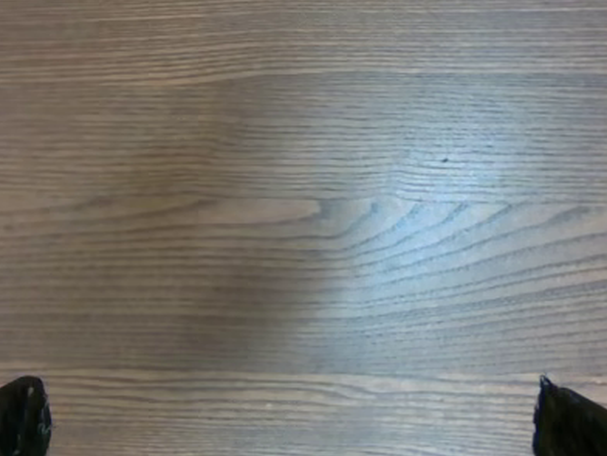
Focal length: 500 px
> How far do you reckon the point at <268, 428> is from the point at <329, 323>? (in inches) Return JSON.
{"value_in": 3.5}
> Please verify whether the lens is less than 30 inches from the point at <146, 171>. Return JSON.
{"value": true}
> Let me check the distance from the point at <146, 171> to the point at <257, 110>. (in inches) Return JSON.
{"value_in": 3.5}
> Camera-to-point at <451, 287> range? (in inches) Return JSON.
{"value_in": 14.0}
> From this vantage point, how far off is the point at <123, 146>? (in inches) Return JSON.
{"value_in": 14.0}
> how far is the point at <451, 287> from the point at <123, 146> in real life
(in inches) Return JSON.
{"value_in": 9.9}
